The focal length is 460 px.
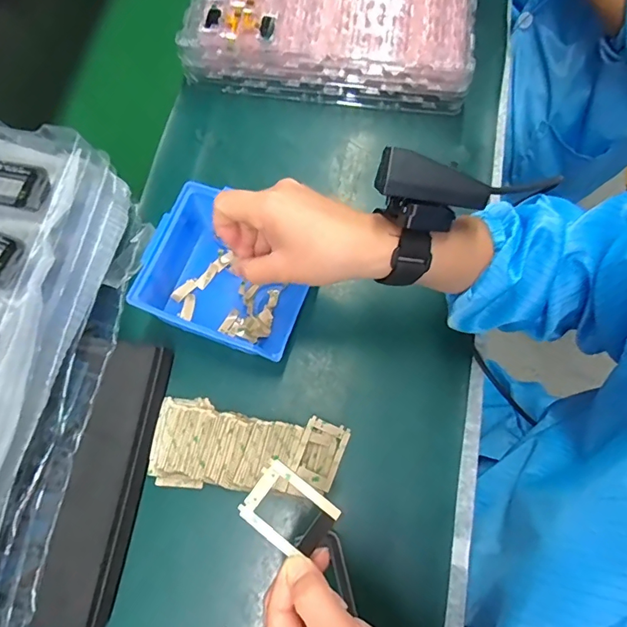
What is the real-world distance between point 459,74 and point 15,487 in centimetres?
52.3

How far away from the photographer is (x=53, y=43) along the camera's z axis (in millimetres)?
554

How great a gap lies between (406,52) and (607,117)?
0.38m

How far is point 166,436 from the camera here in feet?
1.26

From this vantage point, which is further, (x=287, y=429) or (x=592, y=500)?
(x=287, y=429)

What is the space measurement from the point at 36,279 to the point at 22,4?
488 mm

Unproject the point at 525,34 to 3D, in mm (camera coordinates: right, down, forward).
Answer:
(317, -416, 683)

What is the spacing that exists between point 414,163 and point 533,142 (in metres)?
0.55

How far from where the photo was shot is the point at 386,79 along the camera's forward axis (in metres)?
0.47

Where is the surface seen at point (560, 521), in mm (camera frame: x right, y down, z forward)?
(129, 109, 239)

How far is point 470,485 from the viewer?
1.269 ft

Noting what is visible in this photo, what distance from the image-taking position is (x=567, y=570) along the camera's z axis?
0.732 ft

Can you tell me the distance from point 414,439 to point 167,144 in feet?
1.28

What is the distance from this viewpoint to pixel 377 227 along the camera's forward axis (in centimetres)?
31.1

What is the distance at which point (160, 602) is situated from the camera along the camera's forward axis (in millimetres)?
363

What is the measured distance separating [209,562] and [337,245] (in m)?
0.28

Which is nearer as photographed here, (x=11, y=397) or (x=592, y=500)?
(x=592, y=500)

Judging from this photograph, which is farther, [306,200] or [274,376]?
[274,376]

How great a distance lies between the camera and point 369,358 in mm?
427

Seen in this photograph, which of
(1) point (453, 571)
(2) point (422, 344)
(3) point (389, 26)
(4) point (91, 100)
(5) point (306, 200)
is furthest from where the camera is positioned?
(4) point (91, 100)

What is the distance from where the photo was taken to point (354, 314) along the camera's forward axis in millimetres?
437

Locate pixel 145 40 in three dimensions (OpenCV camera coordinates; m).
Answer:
(-0.199, -0.323, 0.542)

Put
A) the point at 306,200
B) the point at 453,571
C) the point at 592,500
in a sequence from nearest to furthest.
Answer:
the point at 592,500 → the point at 306,200 → the point at 453,571
